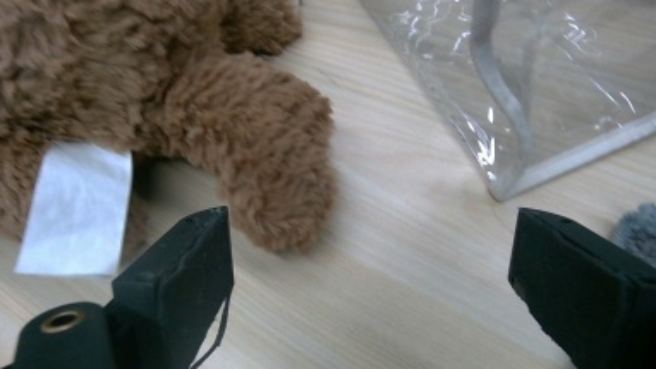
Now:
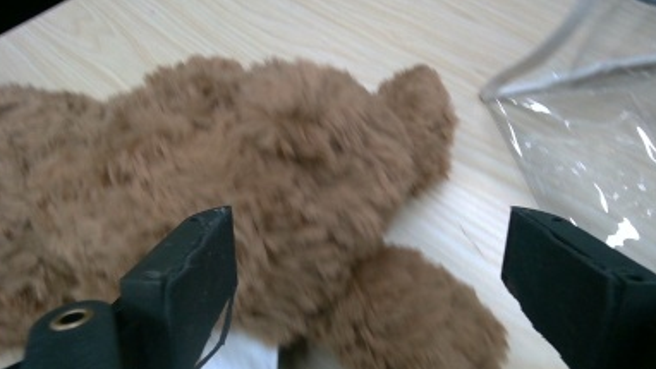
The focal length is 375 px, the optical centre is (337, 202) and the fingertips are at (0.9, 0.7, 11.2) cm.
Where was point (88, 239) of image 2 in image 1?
out of view
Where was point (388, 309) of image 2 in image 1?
[212, 83]
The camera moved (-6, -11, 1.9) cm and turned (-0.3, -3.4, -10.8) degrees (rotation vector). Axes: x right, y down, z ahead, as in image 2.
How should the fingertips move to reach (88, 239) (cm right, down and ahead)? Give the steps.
Same point in image 1: out of view, so can't triangulate
Depth by eye ≈ 16.9 cm
Right of the camera ≈ -11.4 cm
Down from the camera ≈ 1.7 cm
From the fingertips = (right, down, depth) - fingertips = (-11.4, 1.7, 16.9) - (0.9, 0.7, 11.2) = (-12.3, 1.0, 5.7) cm
Between the fingers? no
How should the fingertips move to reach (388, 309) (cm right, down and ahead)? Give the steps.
Same point in image 1: (212, 83)
Lens distortion: small
Without the rotation = (212, 83) rotated by (0.3, 3.4, 10.8) degrees = (260, 64)
Disparity in y = 64 - 309 = -245 px
Pixels from centre = 64 - 202 = -138 px
Depth = (focal length × move down - pixels from centre × move ahead) / disparity = (375 × (-11) - (-138) × 1.9) / (-245) = (-4125 - (-262.2)) / (-245) = -3862.8 / (-245) = 15.8 cm
Right of the camera = (x - centre x) × depth / focal length = (388 - 337) × 15.8 / 375 = 2.1 cm
Down from the camera = (y - centre y) × depth / focal length = (309 - 202) × 15.8 / 375 = 4.5 cm
From the fingertips = (right, down, depth) - fingertips = (2.1, 4.5, 15.8) - (0.9, 0.7, 11.2) = (1.2, 3.8, 4.6) cm
Between the fingers? no
